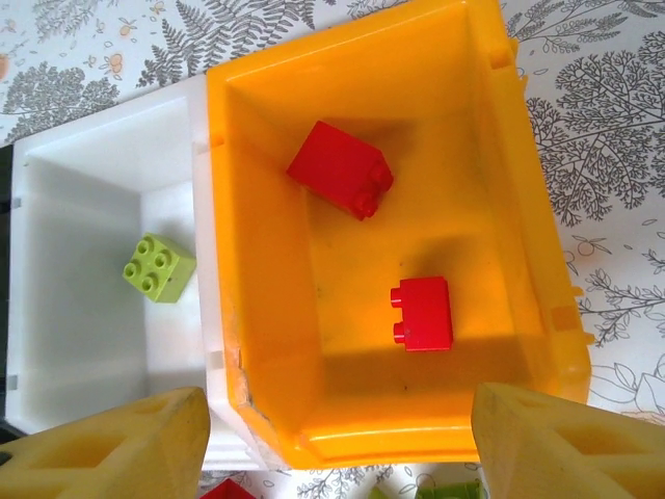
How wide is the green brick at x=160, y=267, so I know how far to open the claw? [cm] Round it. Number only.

4

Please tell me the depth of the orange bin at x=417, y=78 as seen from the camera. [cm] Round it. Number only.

19

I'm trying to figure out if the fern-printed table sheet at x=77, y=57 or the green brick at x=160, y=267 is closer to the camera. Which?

green brick

